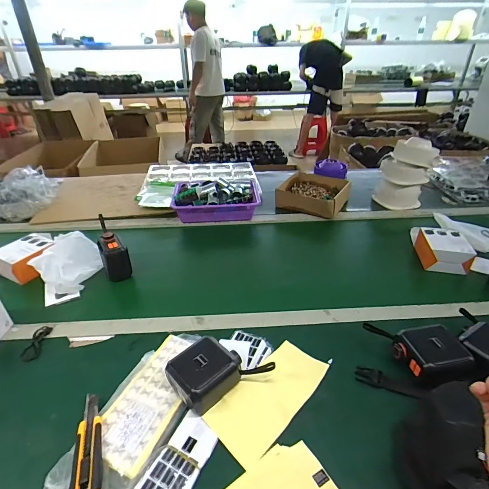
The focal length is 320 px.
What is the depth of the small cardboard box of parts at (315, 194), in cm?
109.3
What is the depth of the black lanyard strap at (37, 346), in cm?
59.6
